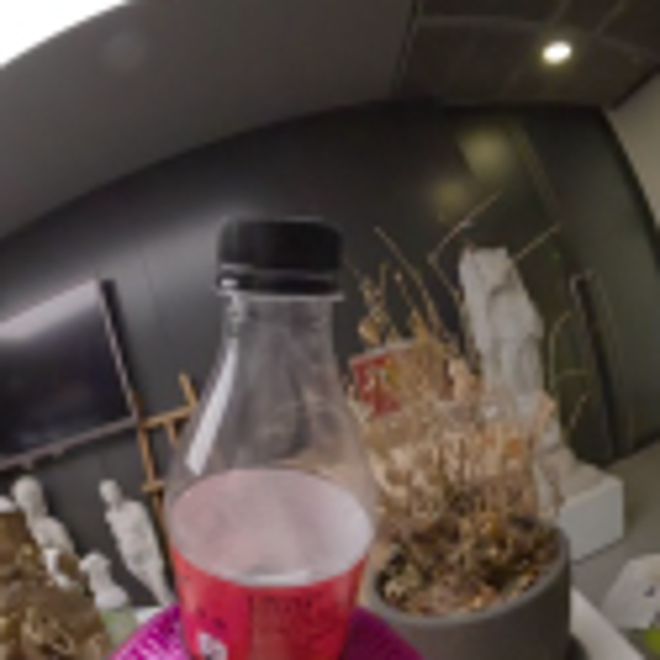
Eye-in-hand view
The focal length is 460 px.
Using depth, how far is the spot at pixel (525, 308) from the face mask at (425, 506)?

There isn't a face mask in this view.

What depth would a depth sensor at the camera report for the dark wall screen?

About 2.32 metres.

